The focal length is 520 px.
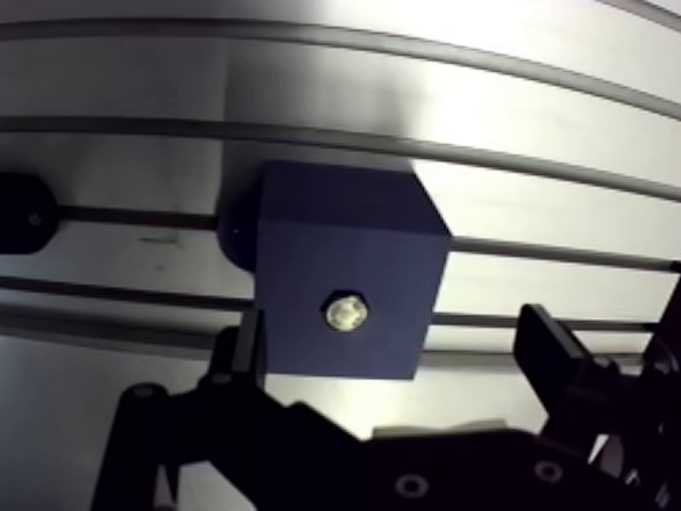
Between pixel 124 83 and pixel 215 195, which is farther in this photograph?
pixel 215 195

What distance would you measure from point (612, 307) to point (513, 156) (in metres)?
0.13

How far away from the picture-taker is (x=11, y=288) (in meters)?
0.28

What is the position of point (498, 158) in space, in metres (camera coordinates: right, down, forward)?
(0.084, -0.051, 0.266)

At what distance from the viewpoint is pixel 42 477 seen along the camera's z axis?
349 mm

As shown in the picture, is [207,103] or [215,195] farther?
[215,195]

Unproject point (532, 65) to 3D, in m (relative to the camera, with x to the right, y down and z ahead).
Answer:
(0.100, -0.097, 0.243)

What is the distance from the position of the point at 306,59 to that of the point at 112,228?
0.14 m

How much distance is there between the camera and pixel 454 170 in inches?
10.23

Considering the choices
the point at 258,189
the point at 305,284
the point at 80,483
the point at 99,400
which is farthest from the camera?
the point at 80,483

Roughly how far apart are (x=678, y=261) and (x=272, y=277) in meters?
0.28

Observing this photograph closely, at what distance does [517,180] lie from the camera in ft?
0.87

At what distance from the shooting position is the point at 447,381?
31.8 centimetres

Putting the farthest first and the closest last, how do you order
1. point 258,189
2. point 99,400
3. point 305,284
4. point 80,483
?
point 80,483 → point 99,400 → point 258,189 → point 305,284

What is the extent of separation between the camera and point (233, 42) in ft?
0.72

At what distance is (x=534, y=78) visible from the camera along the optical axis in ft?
0.80

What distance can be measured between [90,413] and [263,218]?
0.724 ft

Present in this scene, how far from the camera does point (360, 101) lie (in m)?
0.24

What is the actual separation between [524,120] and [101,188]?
0.22 m

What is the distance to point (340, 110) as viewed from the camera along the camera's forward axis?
0.789ft

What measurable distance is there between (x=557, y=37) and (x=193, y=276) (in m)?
0.23

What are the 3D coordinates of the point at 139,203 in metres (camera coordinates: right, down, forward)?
(-0.104, -0.027, 0.255)

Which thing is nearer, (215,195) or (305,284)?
(305,284)
